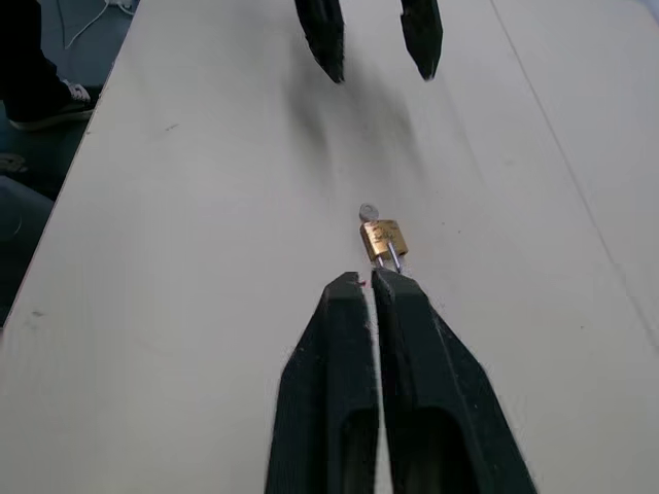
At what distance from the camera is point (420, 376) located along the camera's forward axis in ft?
0.20

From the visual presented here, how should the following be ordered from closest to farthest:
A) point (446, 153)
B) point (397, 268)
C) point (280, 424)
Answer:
point (280, 424) → point (397, 268) → point (446, 153)

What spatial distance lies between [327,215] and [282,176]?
3.8 centimetres

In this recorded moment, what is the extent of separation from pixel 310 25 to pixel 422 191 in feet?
0.42

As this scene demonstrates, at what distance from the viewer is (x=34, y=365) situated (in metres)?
0.17

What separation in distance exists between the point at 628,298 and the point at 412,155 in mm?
186

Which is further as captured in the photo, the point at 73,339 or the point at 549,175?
the point at 549,175

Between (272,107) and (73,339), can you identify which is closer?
(73,339)

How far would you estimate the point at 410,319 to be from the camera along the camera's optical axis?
0.07m

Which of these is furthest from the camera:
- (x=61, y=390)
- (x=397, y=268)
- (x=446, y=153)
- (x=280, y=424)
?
(x=446, y=153)

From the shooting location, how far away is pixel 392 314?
2.92 inches

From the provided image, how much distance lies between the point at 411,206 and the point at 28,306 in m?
0.22

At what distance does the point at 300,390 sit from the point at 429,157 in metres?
0.26

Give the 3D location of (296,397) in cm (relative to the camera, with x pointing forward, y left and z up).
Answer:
(6.4, 0.4, -2.4)

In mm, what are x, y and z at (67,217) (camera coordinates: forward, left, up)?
(204, 130, 15)

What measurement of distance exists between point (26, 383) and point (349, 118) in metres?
0.24

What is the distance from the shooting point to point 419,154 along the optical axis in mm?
298

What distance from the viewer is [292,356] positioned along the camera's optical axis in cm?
7.1

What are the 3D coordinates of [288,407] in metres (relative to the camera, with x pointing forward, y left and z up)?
(0.062, 0.005, -0.025)

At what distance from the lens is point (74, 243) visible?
19.9 cm

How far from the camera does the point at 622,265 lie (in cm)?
30.5

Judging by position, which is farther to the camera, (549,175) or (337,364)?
(549,175)

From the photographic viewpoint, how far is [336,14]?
22.1 cm
